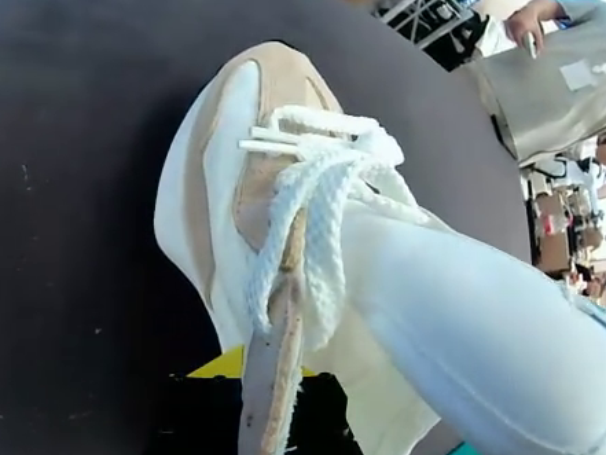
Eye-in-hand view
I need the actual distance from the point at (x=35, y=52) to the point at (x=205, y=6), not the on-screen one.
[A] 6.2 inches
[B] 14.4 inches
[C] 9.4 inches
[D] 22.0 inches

[A]

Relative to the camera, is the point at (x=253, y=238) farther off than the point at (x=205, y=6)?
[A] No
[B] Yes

[A]

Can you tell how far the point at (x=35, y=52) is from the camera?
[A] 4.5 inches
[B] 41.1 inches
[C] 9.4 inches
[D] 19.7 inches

[A]

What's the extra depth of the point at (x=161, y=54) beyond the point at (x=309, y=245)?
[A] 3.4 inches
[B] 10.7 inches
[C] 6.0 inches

[A]

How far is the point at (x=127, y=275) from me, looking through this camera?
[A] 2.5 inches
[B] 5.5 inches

[B]

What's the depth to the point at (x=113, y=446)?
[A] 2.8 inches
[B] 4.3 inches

[B]

